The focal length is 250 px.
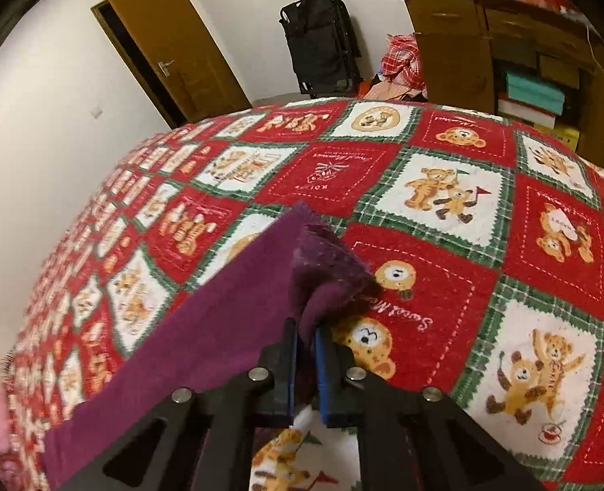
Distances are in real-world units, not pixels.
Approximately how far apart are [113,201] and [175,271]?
17.01 inches

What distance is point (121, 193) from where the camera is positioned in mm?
455

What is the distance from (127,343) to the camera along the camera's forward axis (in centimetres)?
17.7

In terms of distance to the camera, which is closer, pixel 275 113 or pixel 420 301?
pixel 420 301

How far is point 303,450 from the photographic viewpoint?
0.089 m

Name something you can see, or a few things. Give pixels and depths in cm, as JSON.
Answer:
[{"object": "sweater", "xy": [202, 314], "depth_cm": 15.3}]

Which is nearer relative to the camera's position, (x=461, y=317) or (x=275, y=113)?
(x=461, y=317)

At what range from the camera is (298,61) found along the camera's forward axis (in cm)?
146.9

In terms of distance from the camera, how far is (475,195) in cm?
13.7

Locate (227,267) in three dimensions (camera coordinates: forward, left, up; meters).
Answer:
(0.170, 0.053, -0.015)

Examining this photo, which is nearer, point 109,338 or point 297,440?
point 297,440

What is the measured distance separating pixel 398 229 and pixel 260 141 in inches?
8.87

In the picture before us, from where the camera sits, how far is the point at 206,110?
1.802 meters

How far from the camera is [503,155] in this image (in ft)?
0.493

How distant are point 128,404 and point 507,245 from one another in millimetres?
285

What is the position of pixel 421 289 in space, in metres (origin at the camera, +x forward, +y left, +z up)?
(0.117, -0.062, -0.022)

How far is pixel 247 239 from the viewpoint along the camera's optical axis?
7.42 inches

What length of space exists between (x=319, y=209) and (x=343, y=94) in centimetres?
170.3
